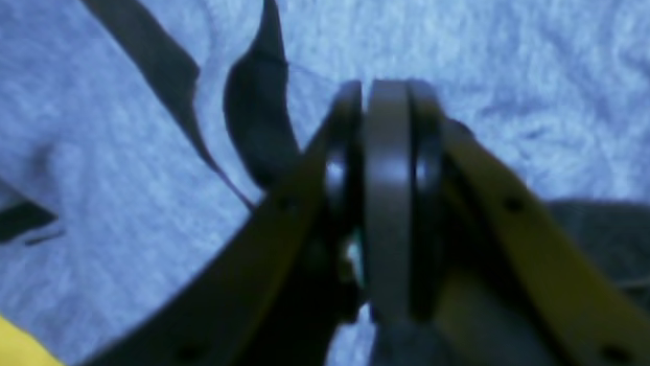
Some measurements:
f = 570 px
which farther the surface at (559, 257) vs the surface at (412, 146):
the surface at (412, 146)
which farther the surface at (278, 89) vs the surface at (543, 310):
the surface at (278, 89)
which farther the surface at (67, 342) vs the surface at (599, 299):
the surface at (67, 342)
distance camera to the surface at (382, 139):
9.3 centimetres
